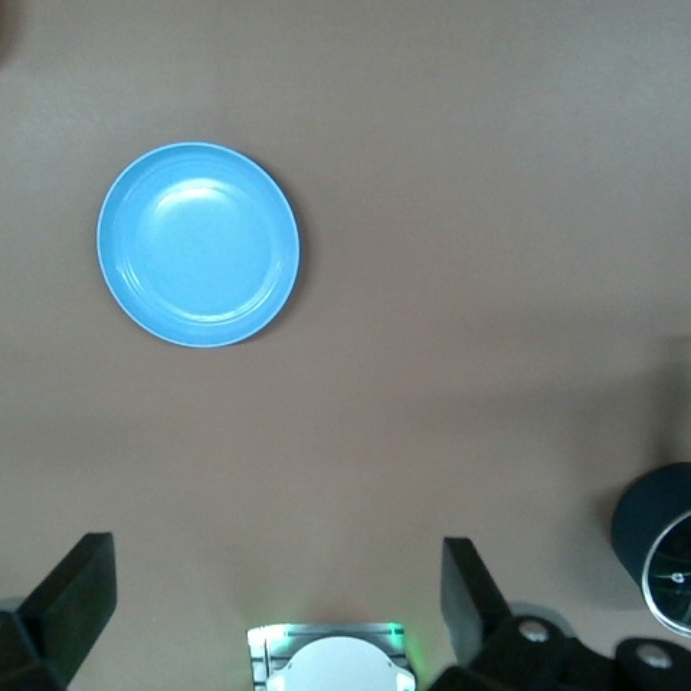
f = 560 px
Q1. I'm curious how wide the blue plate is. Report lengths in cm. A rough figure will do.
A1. 20 cm

